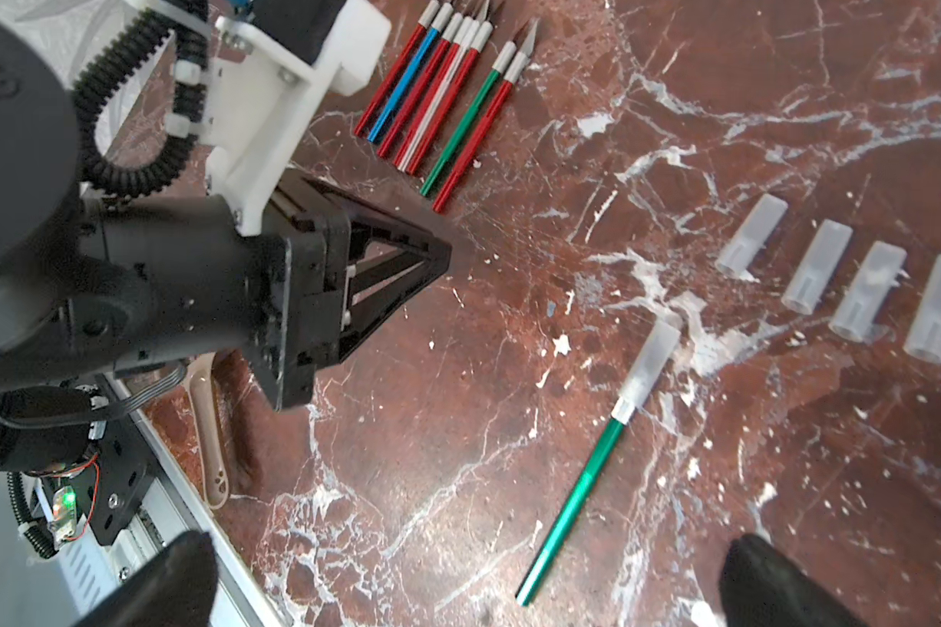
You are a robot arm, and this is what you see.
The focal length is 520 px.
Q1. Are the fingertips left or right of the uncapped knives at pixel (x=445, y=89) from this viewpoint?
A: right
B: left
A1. A

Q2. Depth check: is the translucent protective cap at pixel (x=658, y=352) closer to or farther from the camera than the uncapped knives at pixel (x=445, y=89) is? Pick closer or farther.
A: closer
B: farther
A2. A

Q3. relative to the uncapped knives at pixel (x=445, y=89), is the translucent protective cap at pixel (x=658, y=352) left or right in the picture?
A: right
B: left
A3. A

